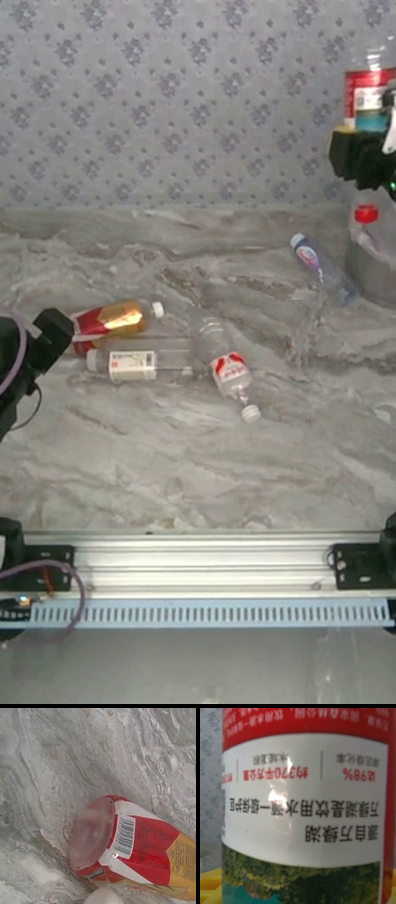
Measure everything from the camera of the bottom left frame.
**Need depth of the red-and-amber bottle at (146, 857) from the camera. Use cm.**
~20.7cm.

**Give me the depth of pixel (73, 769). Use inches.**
~10.7in.

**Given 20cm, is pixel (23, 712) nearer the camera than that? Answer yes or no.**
No.

